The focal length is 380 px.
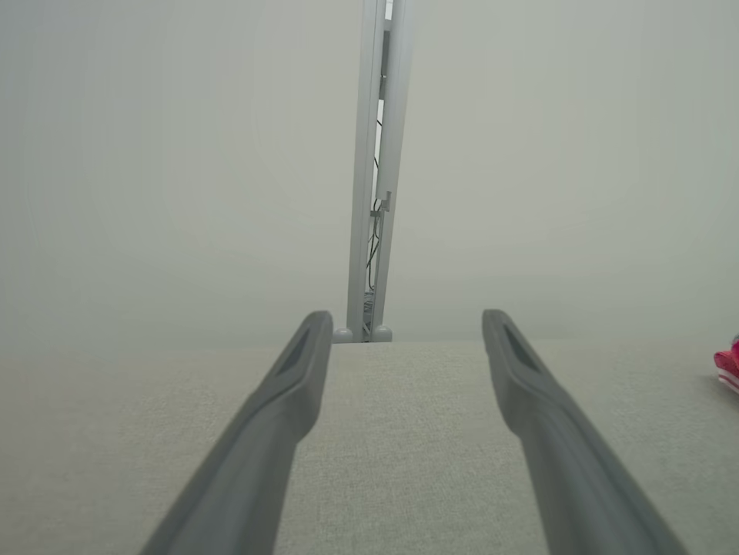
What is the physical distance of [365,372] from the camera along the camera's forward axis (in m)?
0.368

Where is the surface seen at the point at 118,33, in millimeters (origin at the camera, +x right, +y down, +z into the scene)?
(-325, -317, 524)

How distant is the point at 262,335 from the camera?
701mm

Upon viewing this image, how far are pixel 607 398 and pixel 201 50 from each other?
2.157 feet

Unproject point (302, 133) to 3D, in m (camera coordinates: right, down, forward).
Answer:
(-0.098, -0.217, 0.593)

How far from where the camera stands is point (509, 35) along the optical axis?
1.901 ft

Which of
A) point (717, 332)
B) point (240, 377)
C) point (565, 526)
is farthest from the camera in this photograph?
point (717, 332)

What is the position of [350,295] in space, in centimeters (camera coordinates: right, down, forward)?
(-3.2, 3.4, 69.8)

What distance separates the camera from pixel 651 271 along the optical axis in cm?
75.3

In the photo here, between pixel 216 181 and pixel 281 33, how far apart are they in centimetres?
22.9

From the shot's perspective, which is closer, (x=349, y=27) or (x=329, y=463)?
(x=329, y=463)

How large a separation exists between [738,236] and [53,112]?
1.275m

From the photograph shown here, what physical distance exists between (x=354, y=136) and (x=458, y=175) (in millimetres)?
188

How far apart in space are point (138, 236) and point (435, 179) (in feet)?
1.575

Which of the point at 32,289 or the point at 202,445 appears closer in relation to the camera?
the point at 202,445

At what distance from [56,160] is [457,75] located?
599 mm

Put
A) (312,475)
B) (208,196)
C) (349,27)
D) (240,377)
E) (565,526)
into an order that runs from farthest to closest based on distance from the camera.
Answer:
(208,196) → (349,27) → (240,377) → (312,475) → (565,526)

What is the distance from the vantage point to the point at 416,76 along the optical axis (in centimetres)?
59.2

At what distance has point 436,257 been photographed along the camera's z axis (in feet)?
2.298

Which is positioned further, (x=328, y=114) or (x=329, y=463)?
(x=328, y=114)

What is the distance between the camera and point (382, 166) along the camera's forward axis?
0.633m

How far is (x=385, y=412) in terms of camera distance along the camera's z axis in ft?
1.019

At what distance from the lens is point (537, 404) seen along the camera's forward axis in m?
0.068
